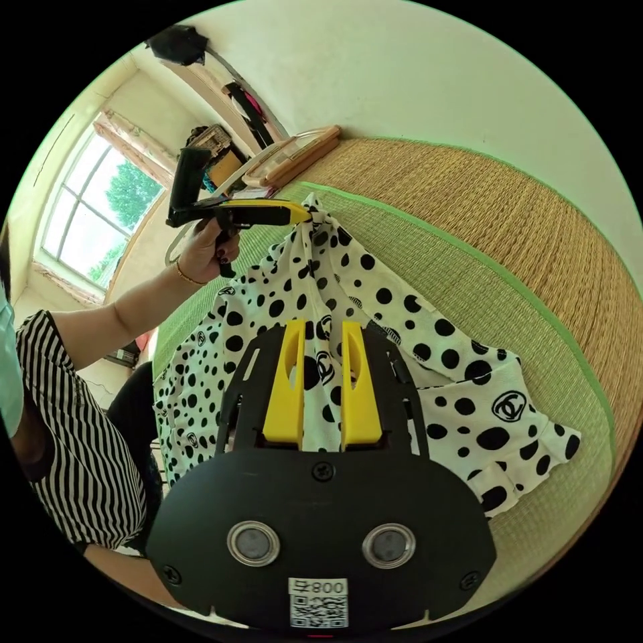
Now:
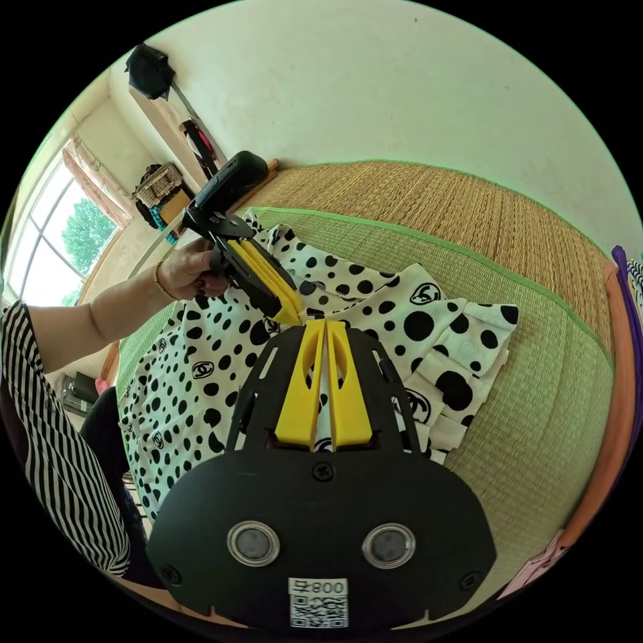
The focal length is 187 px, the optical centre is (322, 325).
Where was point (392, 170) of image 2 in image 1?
[488, 169]
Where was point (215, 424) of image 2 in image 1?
hidden
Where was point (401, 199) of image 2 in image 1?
[505, 220]
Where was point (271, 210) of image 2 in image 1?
[333, 192]
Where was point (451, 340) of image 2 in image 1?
[512, 458]
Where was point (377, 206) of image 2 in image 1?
[475, 222]
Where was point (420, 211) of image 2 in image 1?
[527, 250]
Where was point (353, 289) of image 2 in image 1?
[435, 356]
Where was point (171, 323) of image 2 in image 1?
[211, 316]
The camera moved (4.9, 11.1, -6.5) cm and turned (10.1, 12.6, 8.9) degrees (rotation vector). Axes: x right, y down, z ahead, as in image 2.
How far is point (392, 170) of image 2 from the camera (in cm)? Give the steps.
Match in image 1: (488, 169)
Lens distortion: too large to triangulate
Depth ≈ 42.5 cm
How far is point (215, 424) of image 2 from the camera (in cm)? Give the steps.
Match in image 1: hidden, so can't triangulate
Depth ≈ 23.4 cm
